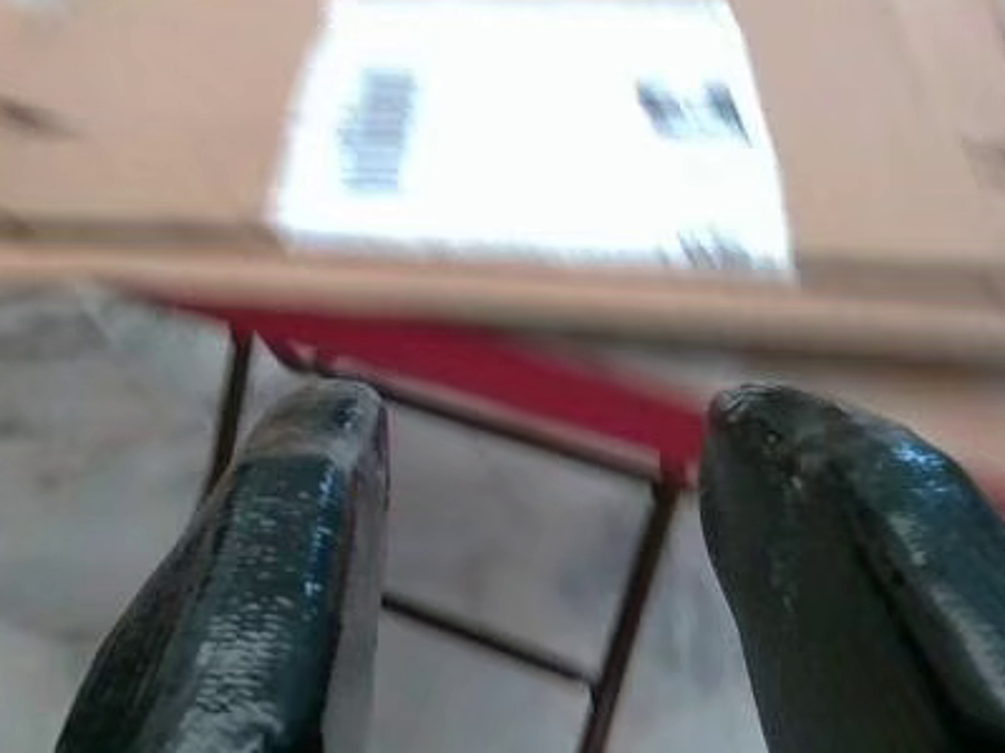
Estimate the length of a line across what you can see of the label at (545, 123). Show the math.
Actual size ~ 10.6 cm
Edges: (292, 107), (770, 138)
Size in the image = sqrt((770 - 292)**2 + (138 - 107)**2) = 479 px
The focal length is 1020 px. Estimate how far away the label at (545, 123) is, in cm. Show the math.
Distance = focal length * actual size / size in the image = 1020 * 10.6 / 479 = 22.6 cm
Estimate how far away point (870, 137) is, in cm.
21.4
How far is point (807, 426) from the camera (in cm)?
7.8
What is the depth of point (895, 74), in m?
0.231
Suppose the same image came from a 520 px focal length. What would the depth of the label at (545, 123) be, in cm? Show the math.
Distance = focal length * actual size / size in the image = 520 * 10.6 / 479 = 11.5 cm
